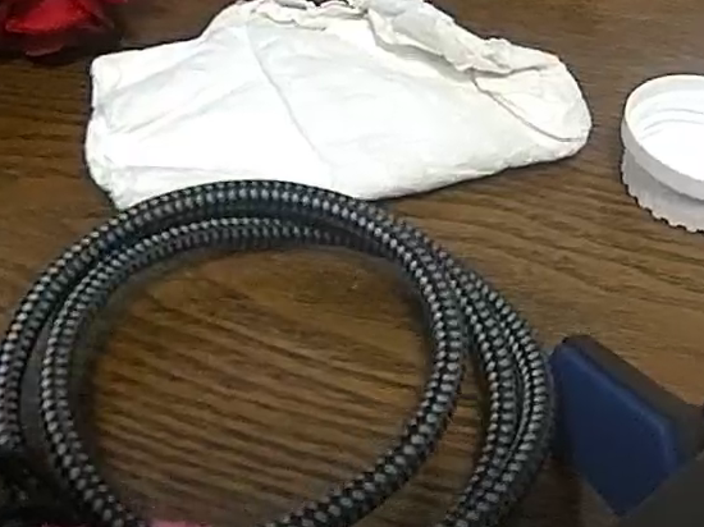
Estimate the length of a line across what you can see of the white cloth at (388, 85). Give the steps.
Real size ≈ 11.3 cm
Edge pixels: (86, 141), (552, 56)
Size in pixels = sqrt((552 - 86)^2 + (141 - 56)^2) = 474 px
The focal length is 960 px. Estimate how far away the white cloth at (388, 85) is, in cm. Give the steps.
Distance from the camera = focal length * real size / size in pixels = 960 * 11.3 / 474 = 22.9 cm
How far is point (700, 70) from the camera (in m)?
0.25
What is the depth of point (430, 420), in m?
0.13
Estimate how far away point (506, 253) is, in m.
0.19
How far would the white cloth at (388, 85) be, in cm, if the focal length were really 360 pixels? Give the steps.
Distance from the camera = focal length * real size / size in pixels = 360 * 11.3 / 474 = 8.6 cm
